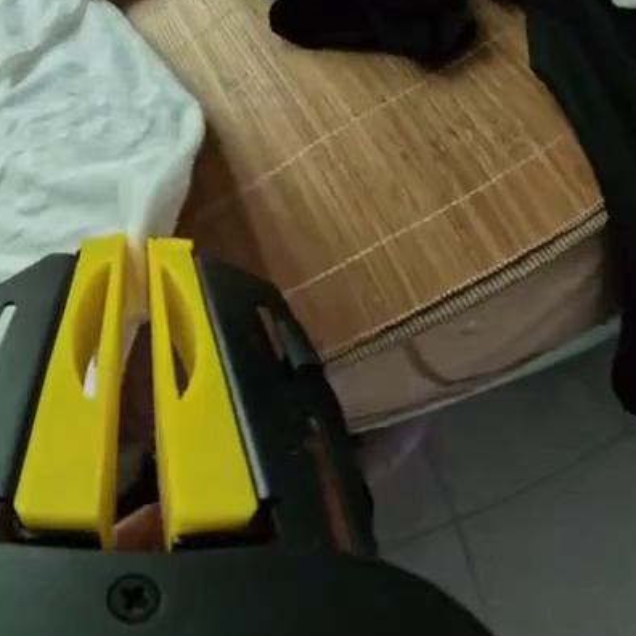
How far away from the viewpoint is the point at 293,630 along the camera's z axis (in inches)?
1.92

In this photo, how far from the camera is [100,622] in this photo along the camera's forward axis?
0.138ft

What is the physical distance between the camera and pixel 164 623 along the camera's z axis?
4.5cm

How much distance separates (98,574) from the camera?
46 millimetres

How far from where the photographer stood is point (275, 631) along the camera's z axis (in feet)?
0.16

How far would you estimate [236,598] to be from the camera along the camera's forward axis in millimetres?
50
